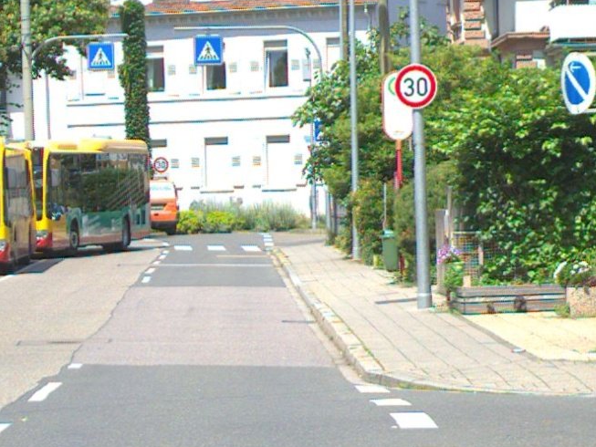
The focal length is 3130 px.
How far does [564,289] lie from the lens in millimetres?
40578

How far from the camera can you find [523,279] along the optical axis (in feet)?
134

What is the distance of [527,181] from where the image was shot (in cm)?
4166

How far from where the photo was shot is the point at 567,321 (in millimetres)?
36982

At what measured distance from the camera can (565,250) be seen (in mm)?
41607

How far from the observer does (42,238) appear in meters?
67.4

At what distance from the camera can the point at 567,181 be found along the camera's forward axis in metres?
41.5

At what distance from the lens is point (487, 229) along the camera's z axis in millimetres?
41620
